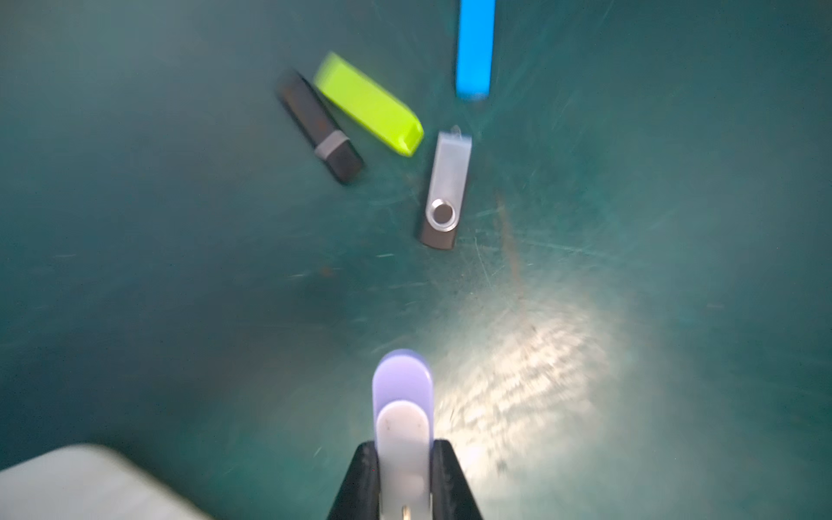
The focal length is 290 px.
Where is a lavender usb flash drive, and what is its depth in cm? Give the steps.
Location: (401, 382)
Endpoints: (375, 434), (433, 434)
Apparent span = 433 - 375 = 58 px
Actual span ~ 1.6 cm
Depth = focal length * actual span / apparent span = 290 * 1.6 / 58 = 8.0 cm
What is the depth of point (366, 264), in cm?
16.2
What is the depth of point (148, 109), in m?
0.165
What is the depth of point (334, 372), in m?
0.167
